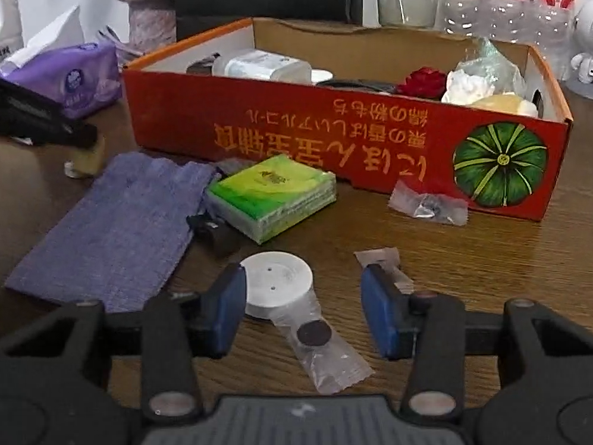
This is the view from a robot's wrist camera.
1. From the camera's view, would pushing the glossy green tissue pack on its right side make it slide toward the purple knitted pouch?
Yes.
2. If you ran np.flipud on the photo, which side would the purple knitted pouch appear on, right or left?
Left.
